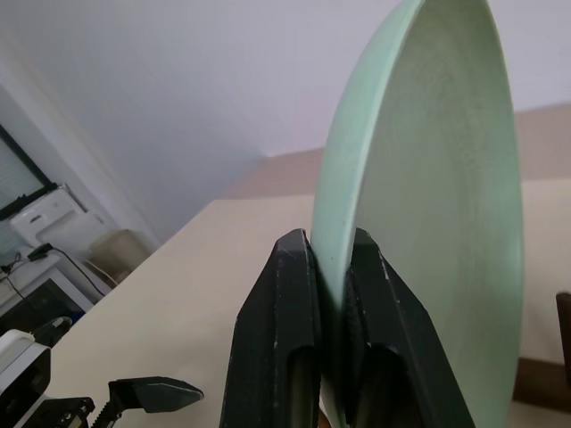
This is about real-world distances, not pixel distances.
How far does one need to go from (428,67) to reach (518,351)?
151 millimetres

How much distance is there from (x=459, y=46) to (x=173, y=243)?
0.713 metres

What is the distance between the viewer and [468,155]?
17.2cm

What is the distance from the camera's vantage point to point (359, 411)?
6.3cm

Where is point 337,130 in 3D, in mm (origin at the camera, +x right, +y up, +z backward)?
(12, 18, -77)

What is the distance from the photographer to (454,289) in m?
0.177

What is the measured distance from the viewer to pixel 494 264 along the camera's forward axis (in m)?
0.190

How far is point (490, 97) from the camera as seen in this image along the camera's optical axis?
163mm

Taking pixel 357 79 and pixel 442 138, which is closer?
pixel 357 79

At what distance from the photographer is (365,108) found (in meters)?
0.070

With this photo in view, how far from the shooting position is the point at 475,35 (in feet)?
0.447

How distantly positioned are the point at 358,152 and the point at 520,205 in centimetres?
17.0

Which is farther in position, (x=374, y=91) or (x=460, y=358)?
(x=460, y=358)

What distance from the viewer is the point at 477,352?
6.80 inches

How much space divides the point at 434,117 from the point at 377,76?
9.0 cm

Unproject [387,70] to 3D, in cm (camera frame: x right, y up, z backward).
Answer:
(2.1, 2.8, -6.9)

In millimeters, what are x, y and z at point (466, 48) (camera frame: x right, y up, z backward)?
(74, 66, -139)

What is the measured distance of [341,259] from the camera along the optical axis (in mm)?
68

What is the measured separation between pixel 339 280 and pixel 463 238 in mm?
141

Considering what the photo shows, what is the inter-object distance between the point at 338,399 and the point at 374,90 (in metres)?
0.061

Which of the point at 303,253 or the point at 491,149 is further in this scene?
the point at 491,149
